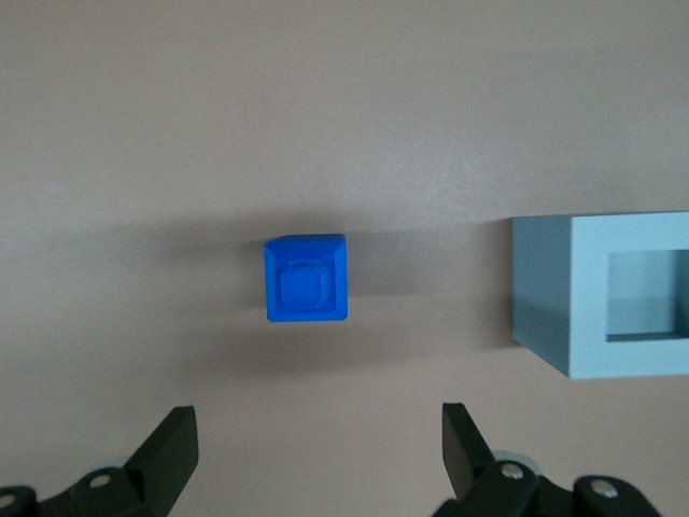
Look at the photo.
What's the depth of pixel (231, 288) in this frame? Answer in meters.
0.303
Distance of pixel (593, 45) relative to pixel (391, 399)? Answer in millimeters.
294
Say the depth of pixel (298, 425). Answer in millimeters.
313
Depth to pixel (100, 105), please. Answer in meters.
0.289
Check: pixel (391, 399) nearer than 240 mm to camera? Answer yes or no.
no
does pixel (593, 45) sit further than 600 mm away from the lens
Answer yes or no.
no
